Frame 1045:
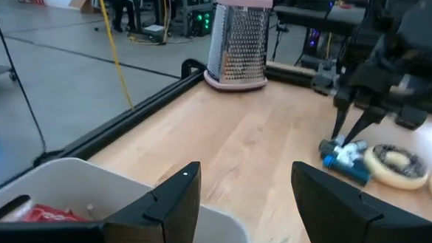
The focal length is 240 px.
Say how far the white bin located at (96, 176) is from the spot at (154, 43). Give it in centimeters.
About 428.7 cm.
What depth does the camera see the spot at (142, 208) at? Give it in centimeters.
6.4 cm from the camera.
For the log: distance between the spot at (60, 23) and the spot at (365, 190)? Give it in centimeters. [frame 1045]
It comes to 581.0 cm.
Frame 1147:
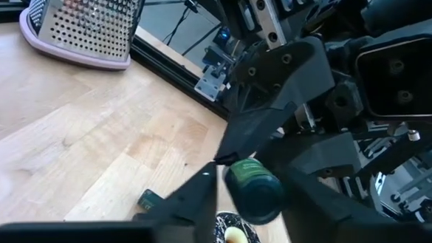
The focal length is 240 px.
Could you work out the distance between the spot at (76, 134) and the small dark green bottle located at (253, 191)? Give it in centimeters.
Somewhere around 27.3 cm.
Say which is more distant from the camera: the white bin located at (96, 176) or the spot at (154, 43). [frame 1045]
The spot at (154, 43) is the farther one.
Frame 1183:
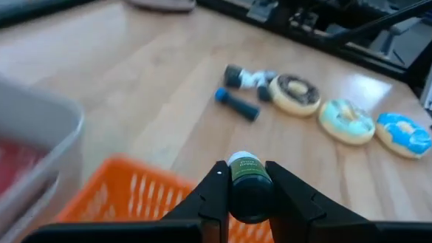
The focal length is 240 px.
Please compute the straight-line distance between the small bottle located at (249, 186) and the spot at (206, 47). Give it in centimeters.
41.0 cm
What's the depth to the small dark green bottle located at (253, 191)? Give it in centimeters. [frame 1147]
Maybe 8.2 cm.
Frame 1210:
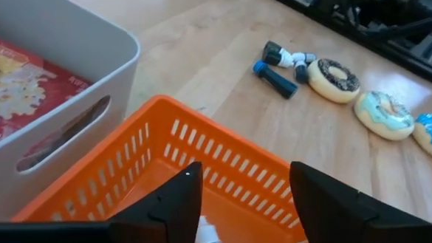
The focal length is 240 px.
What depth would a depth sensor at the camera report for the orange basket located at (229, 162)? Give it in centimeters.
17.3 cm from the camera.
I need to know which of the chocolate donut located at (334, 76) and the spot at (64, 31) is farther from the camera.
I'd go with the chocolate donut located at (334, 76).
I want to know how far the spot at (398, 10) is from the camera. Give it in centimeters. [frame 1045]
Approximately 36.9 cm.
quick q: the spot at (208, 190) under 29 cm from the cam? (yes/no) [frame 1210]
yes
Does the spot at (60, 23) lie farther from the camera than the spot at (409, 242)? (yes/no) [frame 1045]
yes
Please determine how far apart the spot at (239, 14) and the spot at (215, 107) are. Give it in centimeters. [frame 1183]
Roughly 38.1 cm in a straight line.
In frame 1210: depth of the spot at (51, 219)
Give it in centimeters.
About 10.8 cm.
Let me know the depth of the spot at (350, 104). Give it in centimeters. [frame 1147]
The depth is 14.3 cm.
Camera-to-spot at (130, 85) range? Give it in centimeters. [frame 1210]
It's 16.0 cm away.
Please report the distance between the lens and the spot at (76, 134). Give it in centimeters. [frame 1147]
Approximately 28.8 cm.
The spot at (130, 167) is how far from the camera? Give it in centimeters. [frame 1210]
Maybe 16.1 cm.
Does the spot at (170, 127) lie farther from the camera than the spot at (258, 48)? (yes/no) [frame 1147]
yes
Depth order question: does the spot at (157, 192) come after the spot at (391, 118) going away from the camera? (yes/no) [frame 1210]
no
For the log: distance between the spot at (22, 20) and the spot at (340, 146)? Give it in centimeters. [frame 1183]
approx 49.9 cm
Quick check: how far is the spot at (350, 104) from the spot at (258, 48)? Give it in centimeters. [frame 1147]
It comes to 6.7 cm.
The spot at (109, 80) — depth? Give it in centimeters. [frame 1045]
268.7 cm, roughly.
